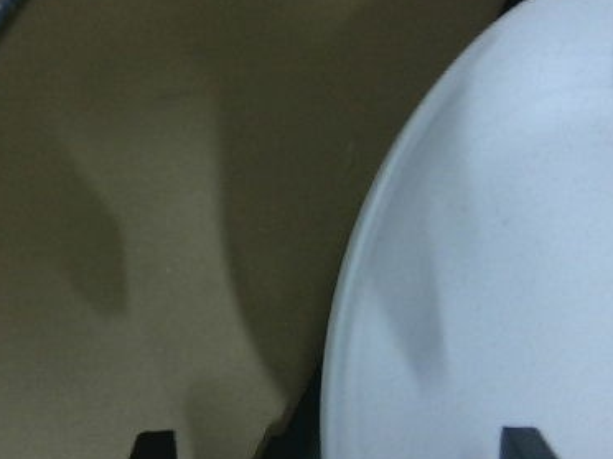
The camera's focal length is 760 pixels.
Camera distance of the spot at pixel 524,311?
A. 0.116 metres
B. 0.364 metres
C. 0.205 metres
C
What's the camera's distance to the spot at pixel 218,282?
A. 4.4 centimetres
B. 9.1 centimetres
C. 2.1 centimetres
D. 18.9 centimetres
D
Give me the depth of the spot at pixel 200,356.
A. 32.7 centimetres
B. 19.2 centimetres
B
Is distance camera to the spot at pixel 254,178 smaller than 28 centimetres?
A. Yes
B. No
A
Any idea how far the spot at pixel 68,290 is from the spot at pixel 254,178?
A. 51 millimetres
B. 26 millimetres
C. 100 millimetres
A
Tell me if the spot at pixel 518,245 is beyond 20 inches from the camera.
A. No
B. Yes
A
